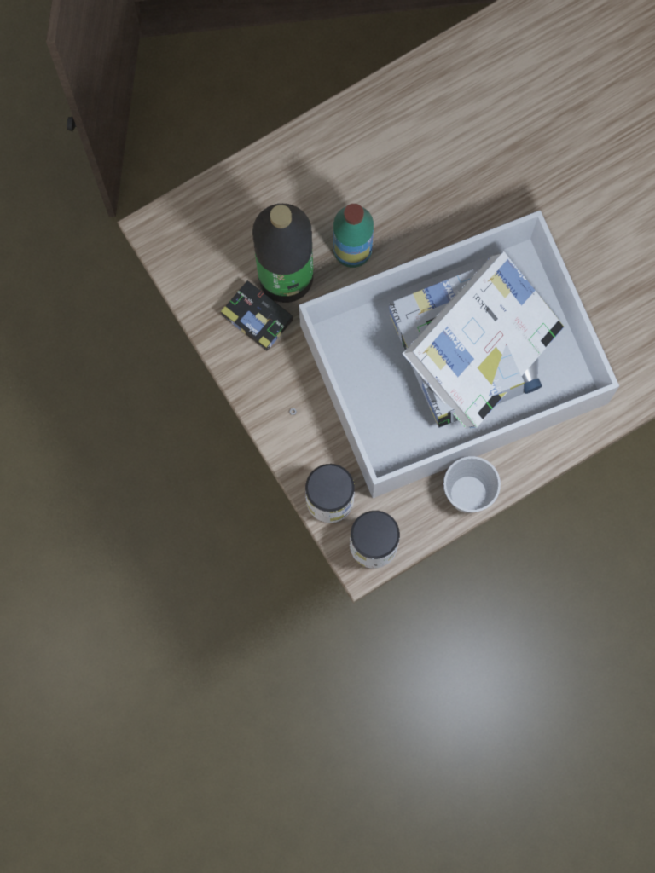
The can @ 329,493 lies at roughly 2.94 m from the camera.
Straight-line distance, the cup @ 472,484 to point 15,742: 1.21 m.
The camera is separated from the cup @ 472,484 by 3.05 m.
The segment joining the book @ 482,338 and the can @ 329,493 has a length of 0.33 m.
